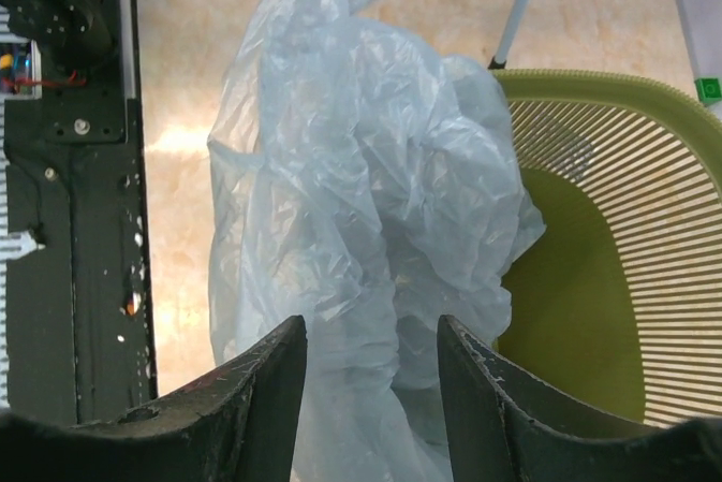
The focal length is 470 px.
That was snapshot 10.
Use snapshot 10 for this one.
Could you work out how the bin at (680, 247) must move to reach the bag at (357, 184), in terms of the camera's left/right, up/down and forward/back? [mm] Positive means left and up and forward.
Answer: (192, 19, -118)
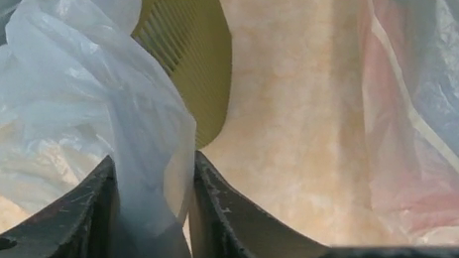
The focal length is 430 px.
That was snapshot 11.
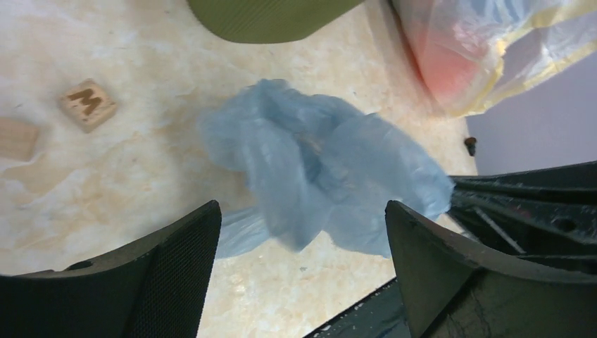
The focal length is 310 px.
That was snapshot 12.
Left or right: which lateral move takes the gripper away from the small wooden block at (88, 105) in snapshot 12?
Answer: right
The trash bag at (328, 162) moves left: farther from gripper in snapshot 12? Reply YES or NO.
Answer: NO
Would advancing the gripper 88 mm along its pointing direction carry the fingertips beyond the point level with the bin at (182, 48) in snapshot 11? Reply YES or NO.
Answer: NO
